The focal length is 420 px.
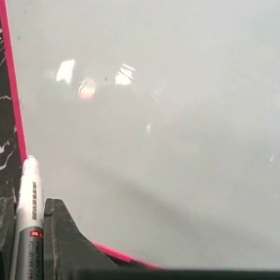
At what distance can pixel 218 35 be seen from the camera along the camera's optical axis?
0.732 ft

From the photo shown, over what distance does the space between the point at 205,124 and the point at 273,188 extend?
5.2cm

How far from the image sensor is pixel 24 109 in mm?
317

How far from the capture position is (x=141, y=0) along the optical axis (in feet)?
0.746

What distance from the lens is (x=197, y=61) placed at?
234 mm

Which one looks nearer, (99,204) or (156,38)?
(156,38)

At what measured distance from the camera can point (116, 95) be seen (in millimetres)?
269

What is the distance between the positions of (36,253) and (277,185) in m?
0.183

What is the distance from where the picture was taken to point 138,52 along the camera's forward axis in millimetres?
245

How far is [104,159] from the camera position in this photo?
30.1 centimetres

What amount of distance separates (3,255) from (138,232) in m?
0.234

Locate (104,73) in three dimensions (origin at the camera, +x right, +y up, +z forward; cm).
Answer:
(-2.2, 4.1, 26.3)

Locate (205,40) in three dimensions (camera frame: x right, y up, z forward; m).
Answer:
(0.031, 0.050, 0.226)

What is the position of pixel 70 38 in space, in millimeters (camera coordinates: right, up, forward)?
(-44, 63, 263)

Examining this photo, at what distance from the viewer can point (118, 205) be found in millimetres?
314

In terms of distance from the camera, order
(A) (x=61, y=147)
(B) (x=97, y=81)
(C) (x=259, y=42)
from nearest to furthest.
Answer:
(C) (x=259, y=42) → (B) (x=97, y=81) → (A) (x=61, y=147)

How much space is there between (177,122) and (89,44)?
0.232 ft

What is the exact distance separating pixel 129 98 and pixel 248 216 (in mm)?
101

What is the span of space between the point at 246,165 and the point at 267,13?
0.277 feet

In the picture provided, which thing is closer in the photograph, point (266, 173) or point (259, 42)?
point (259, 42)

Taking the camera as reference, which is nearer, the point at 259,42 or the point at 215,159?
the point at 259,42

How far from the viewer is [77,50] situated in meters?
0.265

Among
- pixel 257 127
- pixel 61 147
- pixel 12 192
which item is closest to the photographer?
pixel 257 127
